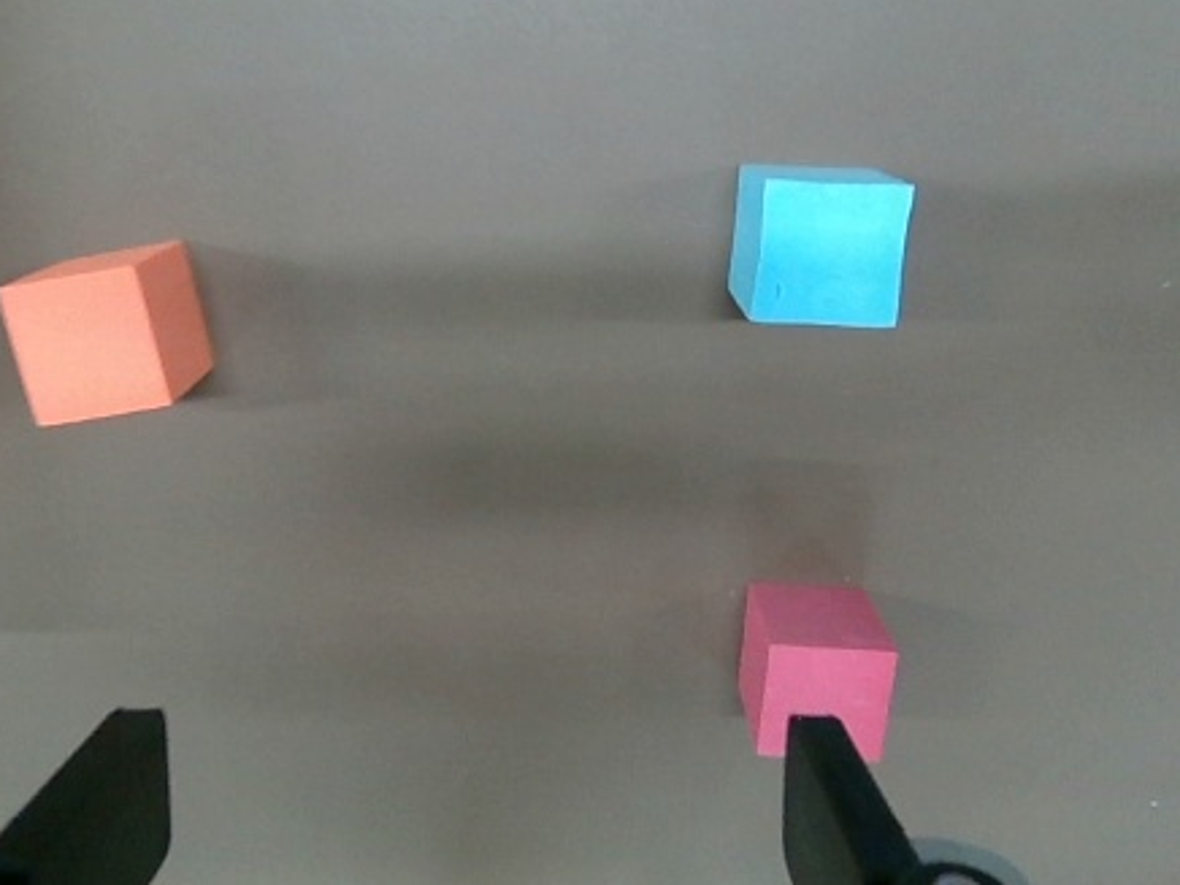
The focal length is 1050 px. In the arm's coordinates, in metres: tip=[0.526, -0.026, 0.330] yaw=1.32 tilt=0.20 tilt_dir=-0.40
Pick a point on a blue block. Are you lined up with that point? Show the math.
Blue block: pixel (818, 247)
Spot straight below the gripper: (545, 269)
Offset right in the image ≈ 0.111 m
Offset up in the image ≈ 0.020 m
Image right, in the arm's axes = (cos(yaw), sin(yaw)) = (cos(1.32), sin(1.32)) = (0.248, 0.969)
Image up, in the arm's axes = (-sin(yaw), cos(yaw)) = (-0.969, 0.248)
Move = offset right * image right + offset up * image up = 0.111 * (0.248, 0.969) + 0.020 * (-0.969, 0.248) = (0.008, 0.113) m
New position = tip + move = (0.526, -0.026) + (0.008, 0.113) = (0.534, 0.087) m
Distance to move = sqrt(0.008^2 + 0.113^2) = 0.113 m
Lined up (within 0.02 m)? 0.113 >= 0.02, so no
